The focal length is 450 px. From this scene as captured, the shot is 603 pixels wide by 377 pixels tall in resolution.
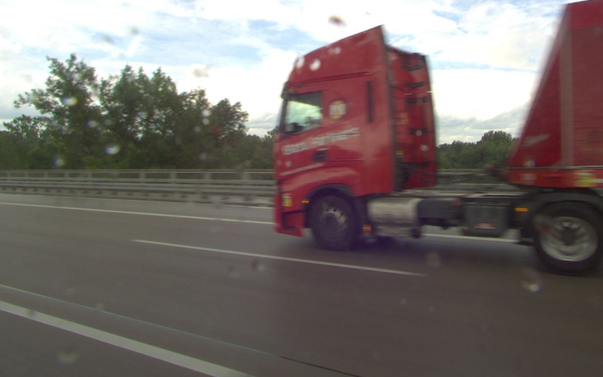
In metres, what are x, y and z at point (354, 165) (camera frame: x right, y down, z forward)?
(0.94, -0.40, 7.99)

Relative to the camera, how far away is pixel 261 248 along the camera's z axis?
848 centimetres

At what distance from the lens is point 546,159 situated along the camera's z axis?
22.6 feet

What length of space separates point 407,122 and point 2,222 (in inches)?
452

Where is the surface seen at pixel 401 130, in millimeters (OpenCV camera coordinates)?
(1682, -934, 7503)

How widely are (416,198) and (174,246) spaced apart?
465 centimetres

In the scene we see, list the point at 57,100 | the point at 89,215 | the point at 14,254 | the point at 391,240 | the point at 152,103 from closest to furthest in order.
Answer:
the point at 14,254
the point at 391,240
the point at 89,215
the point at 57,100
the point at 152,103

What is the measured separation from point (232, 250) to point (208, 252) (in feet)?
1.46

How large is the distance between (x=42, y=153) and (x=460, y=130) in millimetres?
52884

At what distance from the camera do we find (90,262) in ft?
24.0

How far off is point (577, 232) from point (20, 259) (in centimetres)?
859

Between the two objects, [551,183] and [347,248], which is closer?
[551,183]

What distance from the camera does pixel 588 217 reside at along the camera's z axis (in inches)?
241

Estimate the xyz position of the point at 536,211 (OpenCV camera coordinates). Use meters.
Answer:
(3.41, 0.33, 6.51)

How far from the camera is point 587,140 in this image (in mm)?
6367

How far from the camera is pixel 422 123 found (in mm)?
7253

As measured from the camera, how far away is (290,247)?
854 cm

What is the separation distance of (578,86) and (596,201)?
1.74 m

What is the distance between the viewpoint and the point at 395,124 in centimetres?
753

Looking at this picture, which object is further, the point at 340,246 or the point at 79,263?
the point at 340,246

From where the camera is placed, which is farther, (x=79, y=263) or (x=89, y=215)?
(x=89, y=215)

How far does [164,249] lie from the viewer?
28.1 feet

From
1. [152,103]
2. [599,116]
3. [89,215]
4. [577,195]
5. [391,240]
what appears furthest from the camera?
[152,103]
